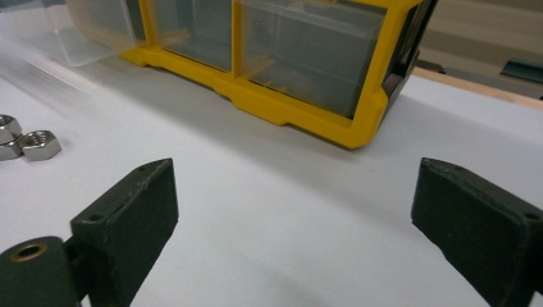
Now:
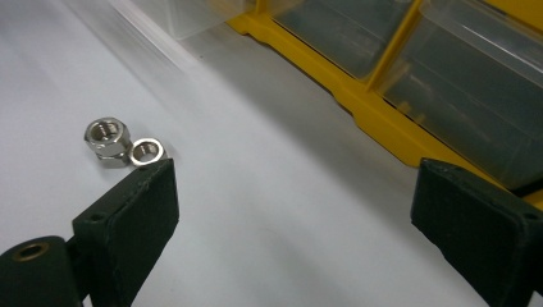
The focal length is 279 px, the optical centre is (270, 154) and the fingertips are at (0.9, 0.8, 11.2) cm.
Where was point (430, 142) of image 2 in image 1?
[293, 102]
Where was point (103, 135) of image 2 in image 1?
out of view
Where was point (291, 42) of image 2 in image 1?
[176, 59]
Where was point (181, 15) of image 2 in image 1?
[75, 49]
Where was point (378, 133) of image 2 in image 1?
[253, 107]
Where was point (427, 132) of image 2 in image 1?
[289, 97]
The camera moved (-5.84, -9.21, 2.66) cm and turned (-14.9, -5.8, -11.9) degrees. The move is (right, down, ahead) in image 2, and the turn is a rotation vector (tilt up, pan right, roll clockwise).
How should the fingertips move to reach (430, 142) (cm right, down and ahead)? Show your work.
Match in image 1: (293, 102)
Lens distortion: small
Without the rotation = (293, 102) rotated by (14.9, 5.8, 11.9) degrees = (344, 30)
Shift in y = 30 - 142 = -112 px
Pixels from centre = 30 - 154 = -124 px
Depth = (focal length · move down - pixels from centre · move ahead) / shift = (279 · (-9.21) - (-124) · 2.66) / (-112) = (-2569.59 - (-329.84)) / (-112) = -2239.75 / (-112) = 20.0 cm
Right of the camera = (x - centre x) · depth / focal length = (430 - 270) · 20.0 / 279 = 11.5 cm
Down from the camera = (y - centre y) · depth / focal length = (142 - 154) · 20.0 / 279 = -0.9 cm
Offset = (right, down, depth) - fingertips = (11.5, -0.9, 20.0) - (0.9, 0.8, 11.2) = (10.6, -1.7, 8.8) cm
Between the fingers? no
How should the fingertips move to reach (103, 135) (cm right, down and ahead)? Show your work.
Match in image 1: out of view, so can't triangulate
Depth by eye ≈ 16.8 cm
Right of the camera = (x - centre x) · depth / focal length = (103 - 270) · 16.8 / 279 = -10.1 cm
Down from the camera = (y - centre y) · depth / focal length = (135 - 154) · 16.8 / 279 = -1.1 cm
Offset = (right, down, depth) - fingertips = (-10.1, -1.1, 16.8) - (0.9, 0.8, 11.2) = (-11.0, -1.9, 5.6) cm
Between the fingers? no
